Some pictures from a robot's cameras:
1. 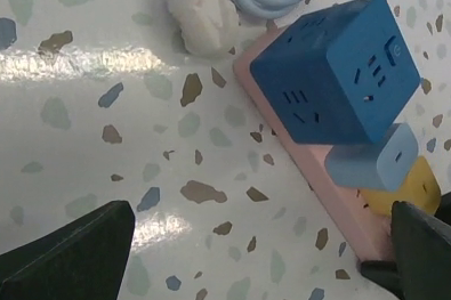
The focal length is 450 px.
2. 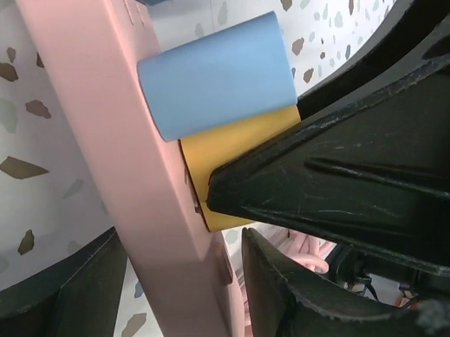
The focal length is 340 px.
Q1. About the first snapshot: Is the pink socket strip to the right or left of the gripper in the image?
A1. right

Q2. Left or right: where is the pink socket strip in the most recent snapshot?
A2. left

